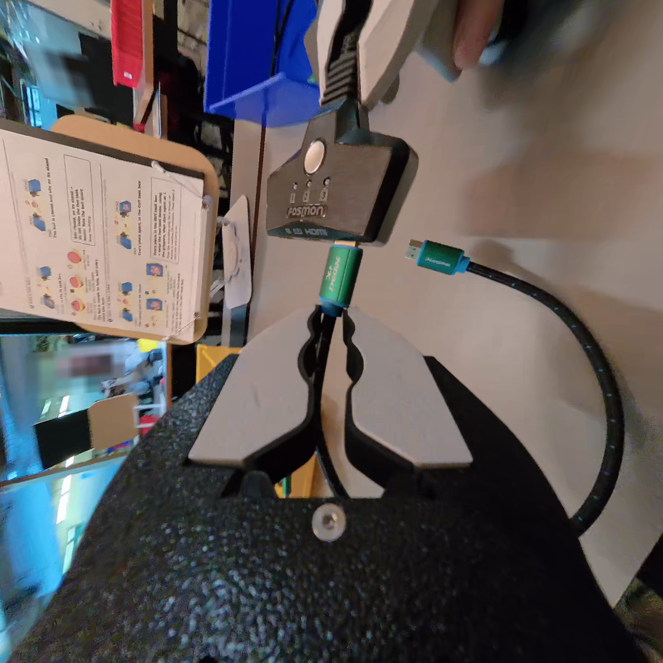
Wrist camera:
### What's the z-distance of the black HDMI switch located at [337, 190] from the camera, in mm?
That's 125 millimeters.

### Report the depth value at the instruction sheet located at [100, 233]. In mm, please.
It's about 456 millimeters away.

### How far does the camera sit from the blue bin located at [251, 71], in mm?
Somewhere near 437 millimeters.

